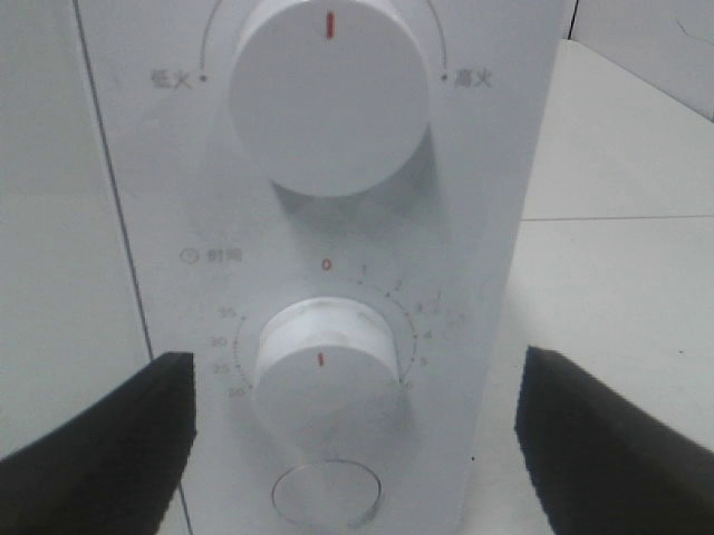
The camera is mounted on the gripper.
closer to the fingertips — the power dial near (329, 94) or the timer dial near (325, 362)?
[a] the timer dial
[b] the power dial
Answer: a
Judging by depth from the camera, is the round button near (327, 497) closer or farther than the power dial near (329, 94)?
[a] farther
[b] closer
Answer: a
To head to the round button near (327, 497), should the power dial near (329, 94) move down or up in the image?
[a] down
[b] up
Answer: a
